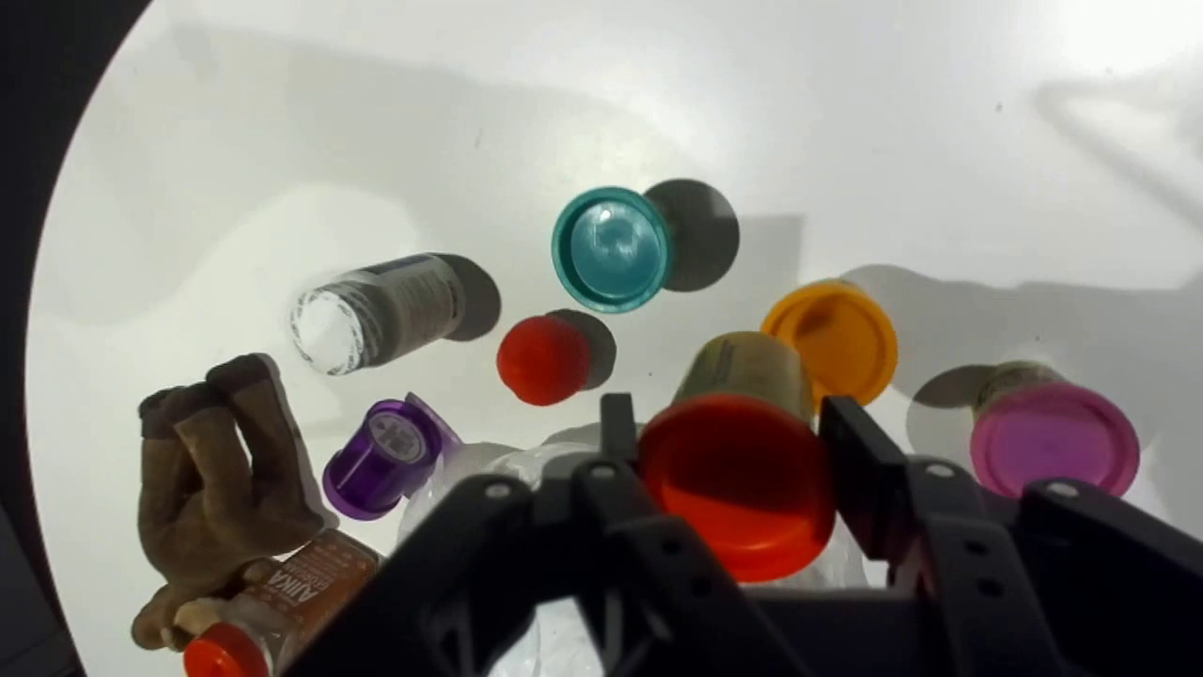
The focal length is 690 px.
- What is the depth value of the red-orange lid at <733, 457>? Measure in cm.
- About 15.1 cm from the camera.
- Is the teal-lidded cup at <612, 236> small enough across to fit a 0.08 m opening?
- Yep.
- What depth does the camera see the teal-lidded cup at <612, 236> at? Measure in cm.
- It's about 28.1 cm away.
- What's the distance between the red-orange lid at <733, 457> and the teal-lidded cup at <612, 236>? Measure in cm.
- 14.9 cm or so.
